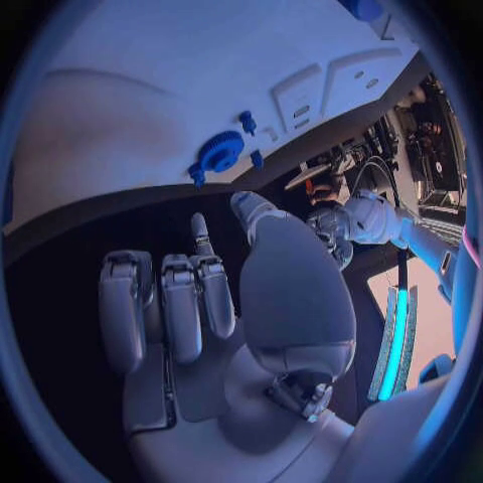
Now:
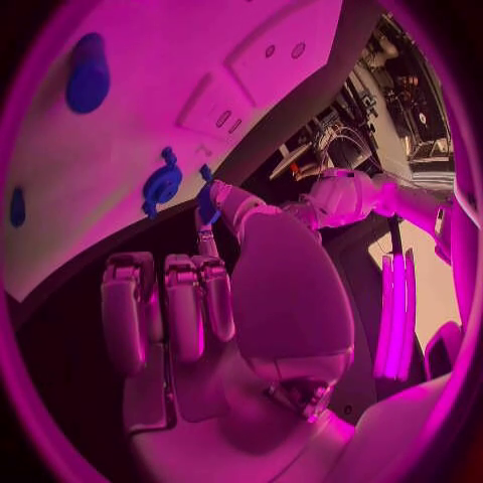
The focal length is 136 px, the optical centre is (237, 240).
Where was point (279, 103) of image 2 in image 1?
[334, 118]
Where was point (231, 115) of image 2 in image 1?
[307, 112]
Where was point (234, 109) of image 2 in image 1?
[312, 107]
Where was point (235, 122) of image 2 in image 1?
[304, 120]
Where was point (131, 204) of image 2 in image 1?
[181, 159]
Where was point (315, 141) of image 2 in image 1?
[334, 164]
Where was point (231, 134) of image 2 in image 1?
[295, 130]
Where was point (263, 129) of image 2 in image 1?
[311, 137]
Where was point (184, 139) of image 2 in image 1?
[264, 112]
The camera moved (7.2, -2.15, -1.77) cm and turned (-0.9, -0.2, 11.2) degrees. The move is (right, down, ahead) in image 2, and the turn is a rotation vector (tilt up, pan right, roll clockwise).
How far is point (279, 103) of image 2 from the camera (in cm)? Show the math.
In image 1: (334, 118)
Lens distortion: too large to triangulate
Depth by eye ~ 19.8 cm
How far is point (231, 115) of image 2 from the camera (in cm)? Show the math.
In image 1: (307, 112)
Lens distortion: too large to triangulate
Depth by eye ~ 15.1 cm
